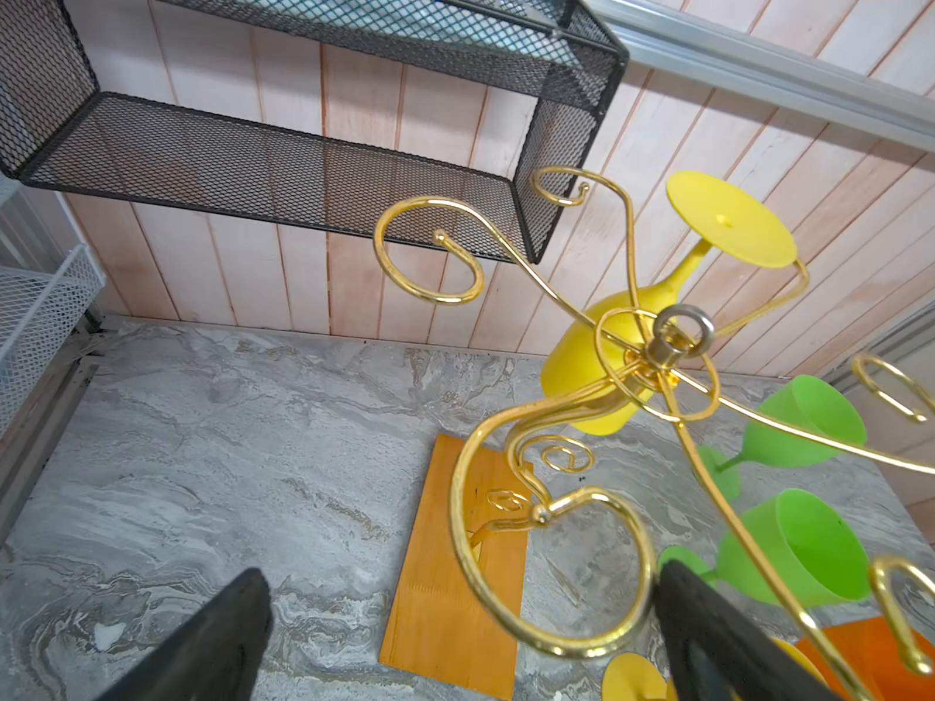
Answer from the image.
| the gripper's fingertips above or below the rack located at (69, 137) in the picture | below |
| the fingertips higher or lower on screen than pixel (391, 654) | higher |
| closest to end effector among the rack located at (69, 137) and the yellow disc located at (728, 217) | the yellow disc |
